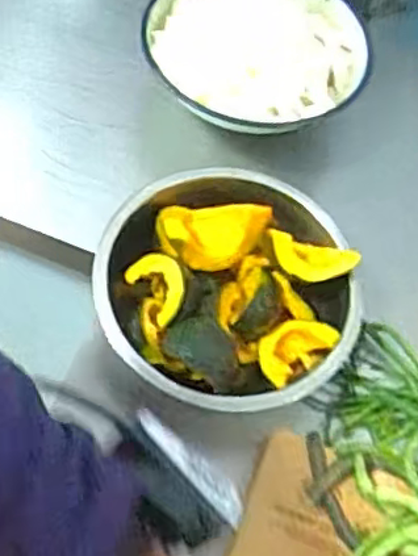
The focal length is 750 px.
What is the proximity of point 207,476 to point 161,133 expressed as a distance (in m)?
0.387

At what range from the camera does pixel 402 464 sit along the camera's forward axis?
1.760 ft

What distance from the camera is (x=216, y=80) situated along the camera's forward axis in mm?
632

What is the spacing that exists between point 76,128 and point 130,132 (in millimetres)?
51

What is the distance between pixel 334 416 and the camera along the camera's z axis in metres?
0.568

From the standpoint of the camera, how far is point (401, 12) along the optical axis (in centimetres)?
81.3

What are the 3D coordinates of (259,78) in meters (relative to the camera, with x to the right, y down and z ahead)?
(0.043, -0.173, 0.637)

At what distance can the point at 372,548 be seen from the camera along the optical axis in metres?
0.483

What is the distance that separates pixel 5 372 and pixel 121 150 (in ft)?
1.247

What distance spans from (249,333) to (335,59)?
27.8 centimetres

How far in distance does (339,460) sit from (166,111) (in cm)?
34.0

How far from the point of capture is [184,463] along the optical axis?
1.211ft

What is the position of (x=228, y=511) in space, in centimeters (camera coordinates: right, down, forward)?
(0.8, 11.0, 37.0)

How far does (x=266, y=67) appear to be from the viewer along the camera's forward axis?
64.3cm

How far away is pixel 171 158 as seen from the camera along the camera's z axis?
0.686 metres

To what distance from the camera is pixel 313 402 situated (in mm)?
570

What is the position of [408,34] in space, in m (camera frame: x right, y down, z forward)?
(0.219, -0.271, 0.830)
